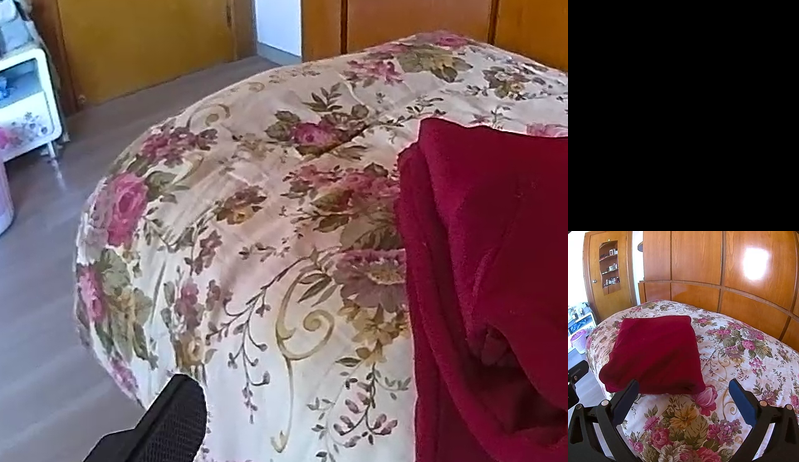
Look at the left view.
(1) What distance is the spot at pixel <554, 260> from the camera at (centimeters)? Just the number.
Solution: 20.6
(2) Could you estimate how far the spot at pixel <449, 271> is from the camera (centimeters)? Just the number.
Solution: 23.7
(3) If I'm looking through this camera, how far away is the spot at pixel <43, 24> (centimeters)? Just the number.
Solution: 179.6
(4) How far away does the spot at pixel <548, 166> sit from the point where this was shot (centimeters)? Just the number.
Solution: 26.1
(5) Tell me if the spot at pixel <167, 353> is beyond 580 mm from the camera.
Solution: no
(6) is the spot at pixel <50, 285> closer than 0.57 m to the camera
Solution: no
